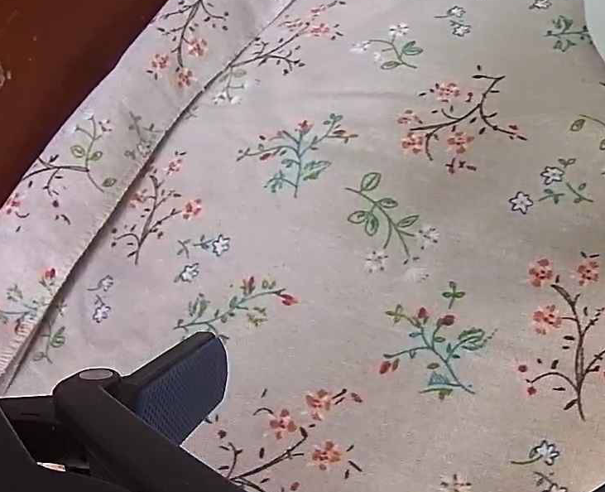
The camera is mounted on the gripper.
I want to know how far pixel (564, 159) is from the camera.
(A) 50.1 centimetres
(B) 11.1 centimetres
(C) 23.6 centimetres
C
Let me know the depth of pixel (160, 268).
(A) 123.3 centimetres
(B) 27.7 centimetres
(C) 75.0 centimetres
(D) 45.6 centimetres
B
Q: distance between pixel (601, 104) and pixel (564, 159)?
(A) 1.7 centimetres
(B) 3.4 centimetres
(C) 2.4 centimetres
B
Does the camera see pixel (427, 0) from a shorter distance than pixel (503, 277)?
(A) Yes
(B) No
B
